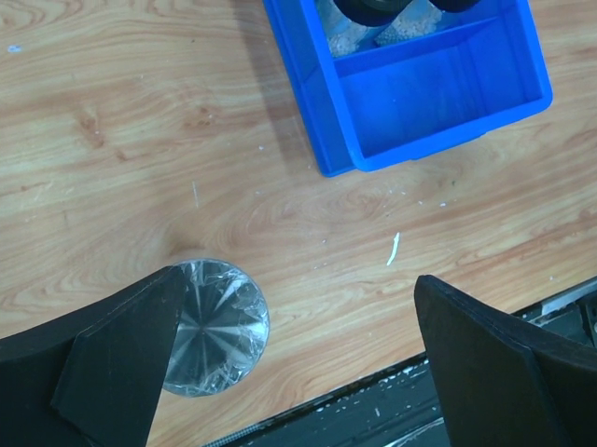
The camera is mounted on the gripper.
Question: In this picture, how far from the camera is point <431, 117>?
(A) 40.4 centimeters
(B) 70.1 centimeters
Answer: A

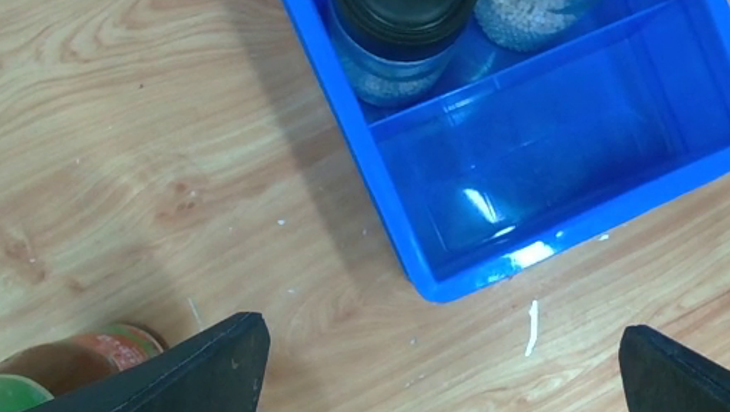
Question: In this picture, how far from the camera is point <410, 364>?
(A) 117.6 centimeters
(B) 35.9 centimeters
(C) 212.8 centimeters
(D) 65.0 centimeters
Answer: B

